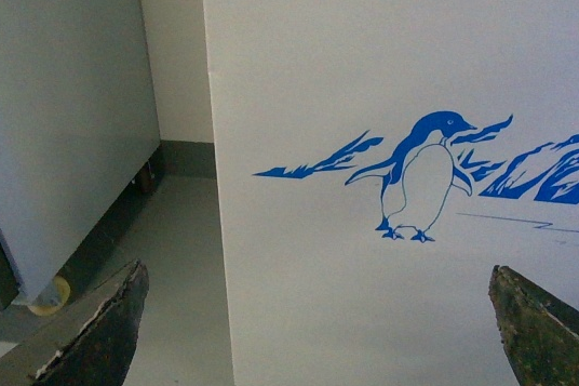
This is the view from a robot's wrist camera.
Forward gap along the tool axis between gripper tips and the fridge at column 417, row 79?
0.246 m

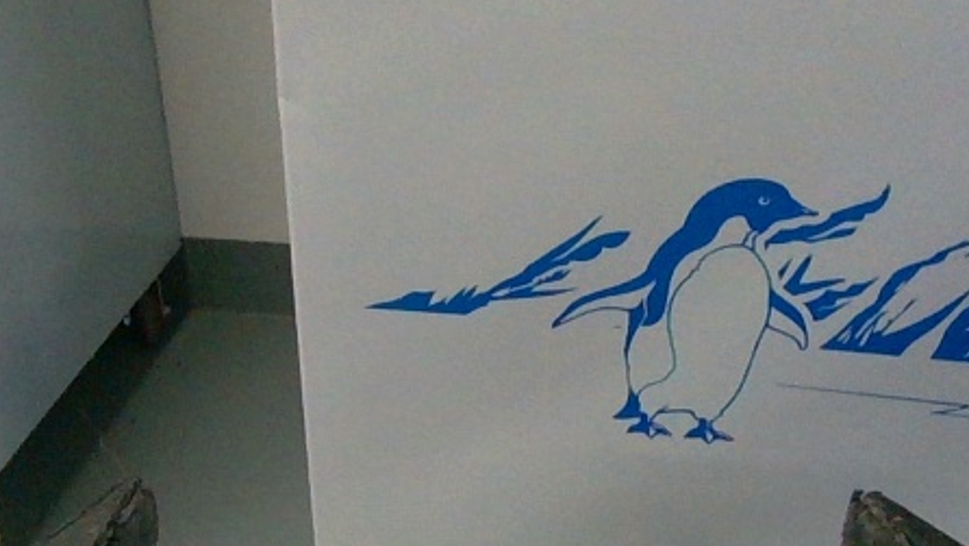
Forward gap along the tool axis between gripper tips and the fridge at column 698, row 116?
0.246 m

